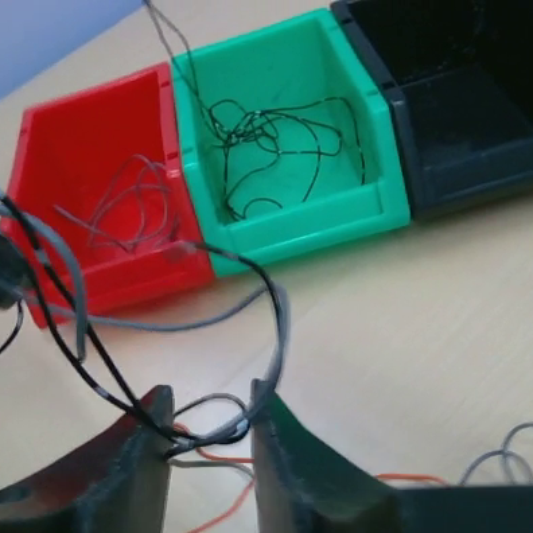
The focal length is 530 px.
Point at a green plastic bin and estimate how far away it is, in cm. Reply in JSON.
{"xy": [295, 63], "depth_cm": 39.4}
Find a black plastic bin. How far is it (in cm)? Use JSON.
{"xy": [501, 88], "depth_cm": 38.7}
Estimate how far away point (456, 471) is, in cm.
24.9
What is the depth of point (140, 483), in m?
0.11
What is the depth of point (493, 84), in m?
0.39
